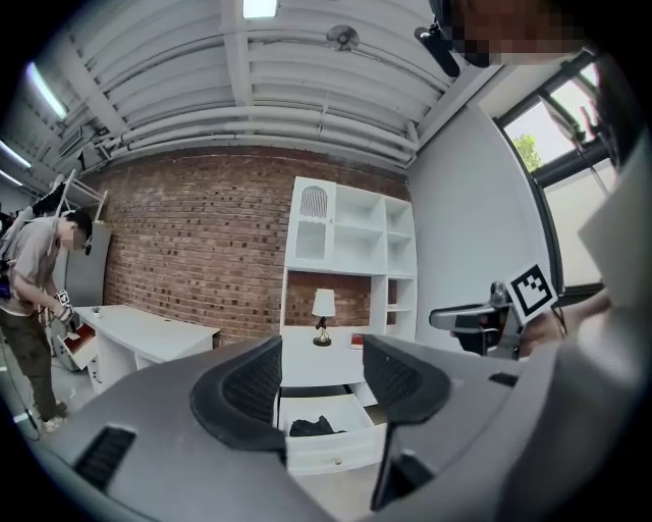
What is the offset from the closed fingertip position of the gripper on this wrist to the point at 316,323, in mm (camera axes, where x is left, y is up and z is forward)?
(84, -466, 1100)

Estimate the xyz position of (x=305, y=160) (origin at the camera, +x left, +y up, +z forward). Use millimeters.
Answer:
(211, 1038, 1423)

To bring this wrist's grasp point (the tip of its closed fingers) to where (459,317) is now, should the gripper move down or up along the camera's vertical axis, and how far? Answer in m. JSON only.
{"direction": "down", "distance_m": 0.028}

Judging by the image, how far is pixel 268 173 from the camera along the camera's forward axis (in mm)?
1317

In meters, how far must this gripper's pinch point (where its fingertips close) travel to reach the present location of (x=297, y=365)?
0.74

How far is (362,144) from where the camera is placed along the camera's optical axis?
1.27 metres

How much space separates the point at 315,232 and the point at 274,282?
536 millimetres

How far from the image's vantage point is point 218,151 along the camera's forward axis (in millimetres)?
1240

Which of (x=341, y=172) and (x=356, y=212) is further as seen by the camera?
(x=341, y=172)

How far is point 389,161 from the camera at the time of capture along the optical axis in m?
1.47

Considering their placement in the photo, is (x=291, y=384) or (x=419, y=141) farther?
(x=419, y=141)

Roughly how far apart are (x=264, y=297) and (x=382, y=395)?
122.6cm

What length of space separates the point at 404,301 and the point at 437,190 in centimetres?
116.4

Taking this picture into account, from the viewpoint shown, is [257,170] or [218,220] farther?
[257,170]

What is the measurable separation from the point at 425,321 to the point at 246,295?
170.6cm

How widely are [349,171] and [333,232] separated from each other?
0.94 metres

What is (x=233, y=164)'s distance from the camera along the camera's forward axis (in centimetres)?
125.7

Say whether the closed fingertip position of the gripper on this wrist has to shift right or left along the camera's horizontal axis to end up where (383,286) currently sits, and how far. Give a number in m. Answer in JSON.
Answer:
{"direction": "right", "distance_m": 0.419}

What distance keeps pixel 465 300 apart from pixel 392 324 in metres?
0.66

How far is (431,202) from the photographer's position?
1370 mm

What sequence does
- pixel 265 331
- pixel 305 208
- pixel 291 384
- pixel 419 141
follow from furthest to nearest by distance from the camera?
pixel 419 141 > pixel 265 331 > pixel 305 208 > pixel 291 384

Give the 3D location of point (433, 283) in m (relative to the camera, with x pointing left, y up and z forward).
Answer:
(-1.053, -0.228, 1.315)

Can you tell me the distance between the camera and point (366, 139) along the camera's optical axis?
1253 millimetres

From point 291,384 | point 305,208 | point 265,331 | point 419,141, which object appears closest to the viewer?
point 291,384

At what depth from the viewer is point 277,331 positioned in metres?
1.14

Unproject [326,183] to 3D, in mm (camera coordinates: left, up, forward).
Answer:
(-7, 569, 1055)

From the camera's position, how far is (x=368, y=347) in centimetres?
9.2
